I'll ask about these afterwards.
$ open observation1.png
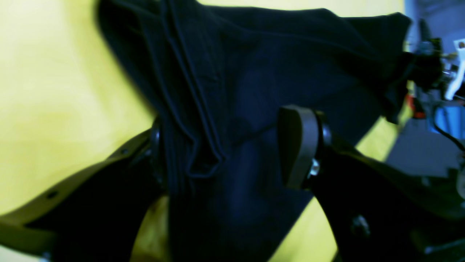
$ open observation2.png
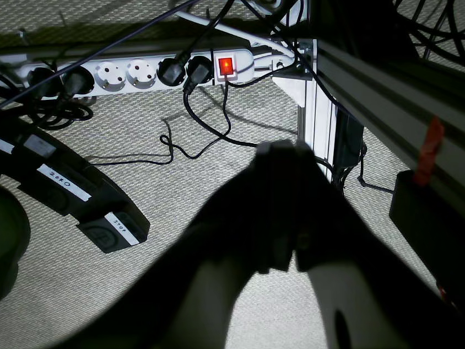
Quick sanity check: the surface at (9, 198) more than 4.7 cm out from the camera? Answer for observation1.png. Yes
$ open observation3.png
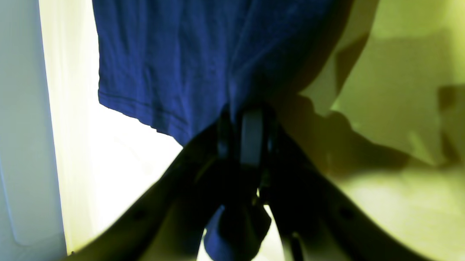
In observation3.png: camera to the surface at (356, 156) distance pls About 11 cm
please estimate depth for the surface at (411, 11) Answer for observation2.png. About 47 cm
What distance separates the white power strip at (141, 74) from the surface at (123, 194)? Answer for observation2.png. About 29 cm
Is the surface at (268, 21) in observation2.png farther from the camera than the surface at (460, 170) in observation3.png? Yes
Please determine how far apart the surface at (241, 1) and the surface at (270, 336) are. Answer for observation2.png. About 98 cm
